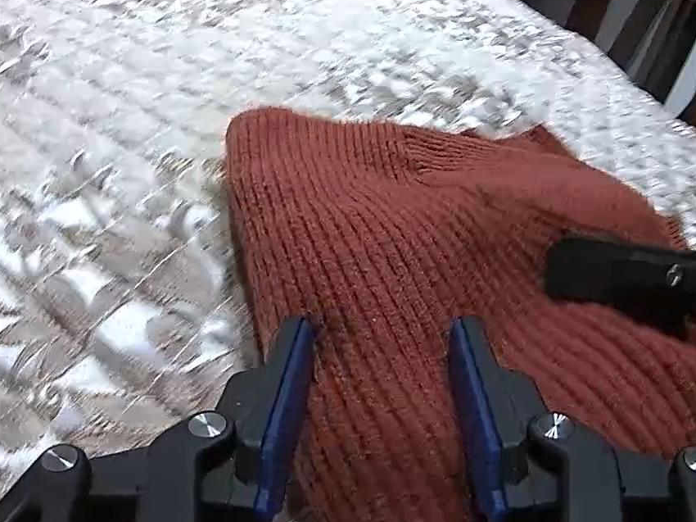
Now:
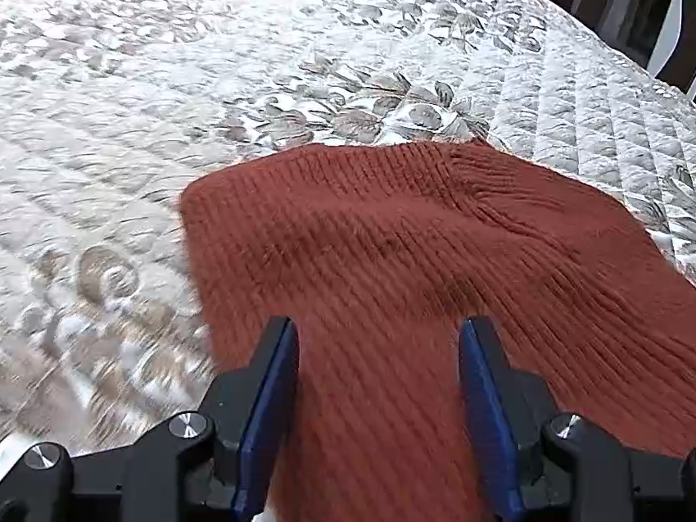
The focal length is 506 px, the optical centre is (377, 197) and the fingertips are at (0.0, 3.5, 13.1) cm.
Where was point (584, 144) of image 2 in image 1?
[618, 155]
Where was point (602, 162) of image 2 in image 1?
[633, 171]
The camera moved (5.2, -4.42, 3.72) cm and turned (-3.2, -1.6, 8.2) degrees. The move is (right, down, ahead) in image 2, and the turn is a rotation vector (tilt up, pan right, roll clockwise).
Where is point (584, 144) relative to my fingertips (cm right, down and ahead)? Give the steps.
Match in image 1: (618, 155)
Lens distortion: too large to triangulate
Estimated depth ≈ 31.0 cm
Right of the camera ≈ 13.5 cm
Down from the camera ≈ -3.5 cm
Offset = (right, down, depth) − fingertips = (13.5, -3.5, 31.0) − (0.0, 3.5, 13.1) = (13.5, -7.0, 17.9) cm
Is that point where the fingertips would close? no
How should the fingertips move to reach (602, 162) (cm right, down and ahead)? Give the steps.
Match in image 1: (633, 171)
Lens distortion: too large to triangulate
Estimated depth ≈ 29.3 cm
Right of the camera ≈ 14.0 cm
Down from the camera ≈ -2.2 cm
Offset = (right, down, depth) − fingertips = (14.0, -2.2, 29.3) − (0.0, 3.5, 13.1) = (14.0, -5.7, 16.2) cm
Is that point where the fingertips would close? no
